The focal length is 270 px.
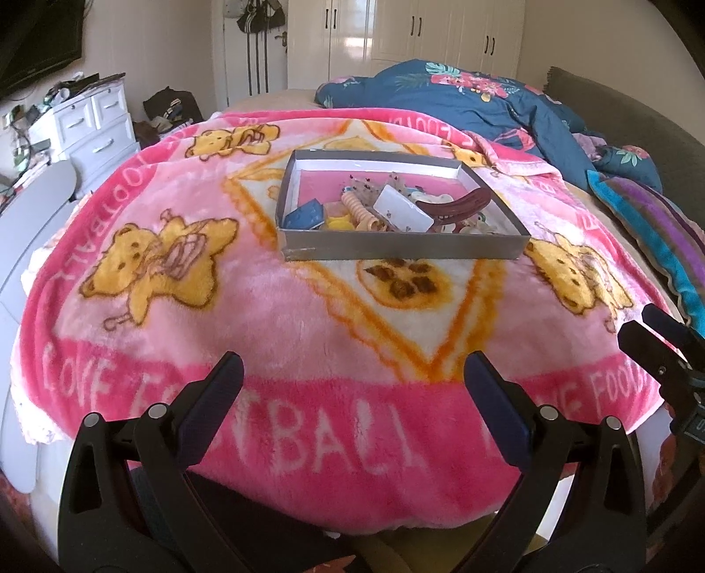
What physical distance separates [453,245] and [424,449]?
20.5 cm

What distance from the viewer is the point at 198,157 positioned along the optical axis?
42.4 cm

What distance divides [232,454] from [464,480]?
0.511 feet

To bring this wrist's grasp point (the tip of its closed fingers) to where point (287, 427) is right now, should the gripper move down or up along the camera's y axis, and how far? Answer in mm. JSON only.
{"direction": "down", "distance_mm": 59}

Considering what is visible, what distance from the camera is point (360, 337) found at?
0.209 meters

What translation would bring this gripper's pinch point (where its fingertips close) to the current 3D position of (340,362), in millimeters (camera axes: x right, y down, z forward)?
(-8, 24, 61)

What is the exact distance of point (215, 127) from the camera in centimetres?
53.0

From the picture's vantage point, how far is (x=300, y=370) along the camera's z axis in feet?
0.603

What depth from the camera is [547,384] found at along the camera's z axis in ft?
0.596

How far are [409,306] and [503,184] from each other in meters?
0.396

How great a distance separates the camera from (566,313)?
0.781ft

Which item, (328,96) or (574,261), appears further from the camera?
(328,96)

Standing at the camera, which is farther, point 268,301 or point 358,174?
point 358,174

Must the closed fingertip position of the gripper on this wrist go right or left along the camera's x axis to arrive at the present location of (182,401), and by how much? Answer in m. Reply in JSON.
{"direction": "left", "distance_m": 0.053}

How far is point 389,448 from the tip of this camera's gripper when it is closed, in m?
0.081

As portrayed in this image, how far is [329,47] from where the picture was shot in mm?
1832

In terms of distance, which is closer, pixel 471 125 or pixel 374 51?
pixel 471 125

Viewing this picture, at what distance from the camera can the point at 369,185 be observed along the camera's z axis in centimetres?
32.1

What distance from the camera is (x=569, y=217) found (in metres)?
0.394

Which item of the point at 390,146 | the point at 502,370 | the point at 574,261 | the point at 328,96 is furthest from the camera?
the point at 328,96

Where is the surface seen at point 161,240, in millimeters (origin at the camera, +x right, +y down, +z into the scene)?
(-245, -52, 284)

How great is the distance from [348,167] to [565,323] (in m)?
0.389

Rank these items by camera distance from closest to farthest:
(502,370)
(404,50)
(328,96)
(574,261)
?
(502,370)
(574,261)
(328,96)
(404,50)

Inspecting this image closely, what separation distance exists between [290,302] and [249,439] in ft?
0.389

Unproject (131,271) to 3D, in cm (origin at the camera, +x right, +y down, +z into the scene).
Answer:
(-25.3, -1.0, 23.4)

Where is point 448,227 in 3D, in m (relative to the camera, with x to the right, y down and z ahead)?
(0.112, -0.063, 0.300)

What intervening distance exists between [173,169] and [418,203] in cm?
43.5
